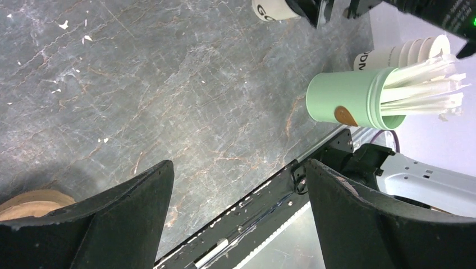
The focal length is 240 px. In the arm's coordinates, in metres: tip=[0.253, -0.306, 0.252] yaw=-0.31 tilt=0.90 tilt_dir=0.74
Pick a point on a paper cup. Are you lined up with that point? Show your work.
Paper cup: pixel (280, 13)
Where the gripper would land, going straight down: (152, 129)
Offset right in the picture ~ 0.184 m
Offset up in the picture ~ 0.173 m
Picture right, in the arm's axes = (cos(yaw), sin(yaw)) = (cos(-0.31), sin(-0.31)) = (0.952, -0.305)
Picture up, in the arm's axes = (-sin(yaw), cos(yaw)) = (0.305, 0.952)
Move = offset right * picture right + offset up * picture up = 0.184 * (0.952, -0.305) + 0.173 * (0.305, 0.952) = (0.228, 0.109) m
Goal = tip + move = (0.253, -0.306) + (0.228, 0.109) = (0.481, -0.197) m
Length of the move = sqrt(0.228**2 + 0.109**2) = 0.253 m
Lined up (within 0.02 m)? 0.253 >= 0.02, so no
